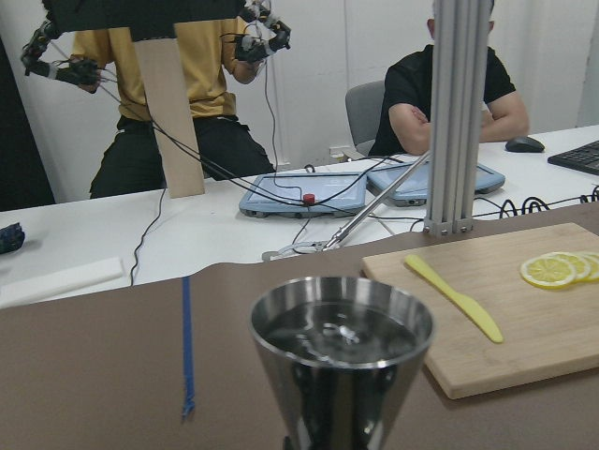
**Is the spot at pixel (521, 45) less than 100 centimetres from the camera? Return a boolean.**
false

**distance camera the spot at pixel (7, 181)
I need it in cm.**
206.7 centimetres or so.

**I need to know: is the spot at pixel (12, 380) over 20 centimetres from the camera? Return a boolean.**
true

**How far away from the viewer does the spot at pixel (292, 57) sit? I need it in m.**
Somewhere near 2.350 metres.

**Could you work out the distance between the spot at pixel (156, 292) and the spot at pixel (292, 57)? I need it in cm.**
The distance is about 204.2 centimetres.

